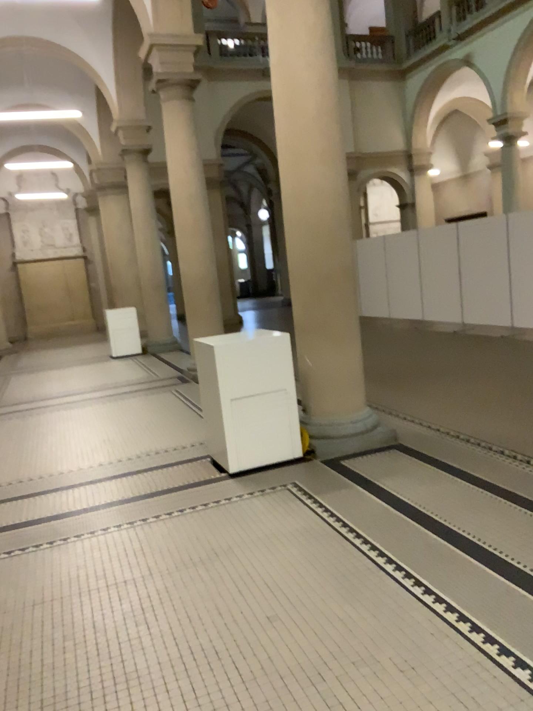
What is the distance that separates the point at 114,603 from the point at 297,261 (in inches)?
109

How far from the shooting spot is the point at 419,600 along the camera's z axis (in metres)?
2.56

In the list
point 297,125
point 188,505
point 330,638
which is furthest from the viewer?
point 297,125

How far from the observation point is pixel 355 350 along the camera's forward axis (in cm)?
480

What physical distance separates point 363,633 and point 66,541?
6.58 ft

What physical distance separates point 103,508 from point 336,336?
2.14 meters

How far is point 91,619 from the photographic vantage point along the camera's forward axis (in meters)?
2.70

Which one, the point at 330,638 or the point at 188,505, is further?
the point at 188,505

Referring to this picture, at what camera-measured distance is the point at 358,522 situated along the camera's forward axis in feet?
11.1

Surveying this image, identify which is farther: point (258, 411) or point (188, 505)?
point (258, 411)

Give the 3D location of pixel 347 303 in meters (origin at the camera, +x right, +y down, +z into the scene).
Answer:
(0.63, -0.40, 4.72)

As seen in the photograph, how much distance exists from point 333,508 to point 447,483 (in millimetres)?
798

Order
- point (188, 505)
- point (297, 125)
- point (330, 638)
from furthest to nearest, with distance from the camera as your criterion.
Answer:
point (297, 125) → point (188, 505) → point (330, 638)

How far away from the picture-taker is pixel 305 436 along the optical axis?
186 inches

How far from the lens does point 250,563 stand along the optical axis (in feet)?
10.0

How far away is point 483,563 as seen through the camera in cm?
278

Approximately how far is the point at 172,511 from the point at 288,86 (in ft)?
10.4

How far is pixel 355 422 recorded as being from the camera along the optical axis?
15.7ft

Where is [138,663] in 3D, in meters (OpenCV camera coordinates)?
(-0.51, 1.23, 2.35)

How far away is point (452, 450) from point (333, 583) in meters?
1.95

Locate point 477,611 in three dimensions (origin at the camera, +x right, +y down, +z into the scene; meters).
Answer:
(0.86, 1.05, 2.43)

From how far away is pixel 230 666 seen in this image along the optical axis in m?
2.26
